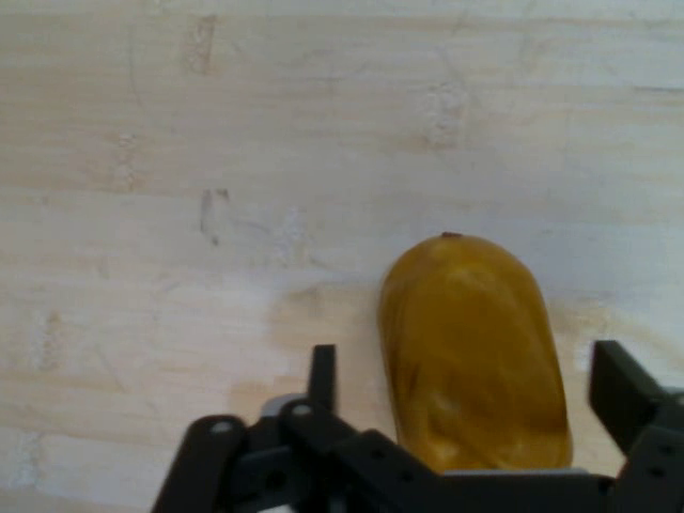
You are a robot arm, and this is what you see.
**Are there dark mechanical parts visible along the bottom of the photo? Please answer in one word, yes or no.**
Yes

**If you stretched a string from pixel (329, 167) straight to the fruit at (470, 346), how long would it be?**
Just about 9.1 cm.

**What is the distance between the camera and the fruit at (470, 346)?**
Close to 19.4 cm.

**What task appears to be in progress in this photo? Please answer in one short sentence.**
A gripper appears to be positioned to grasp a rounded, yellow-brown object.

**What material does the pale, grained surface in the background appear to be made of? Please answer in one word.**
Wood

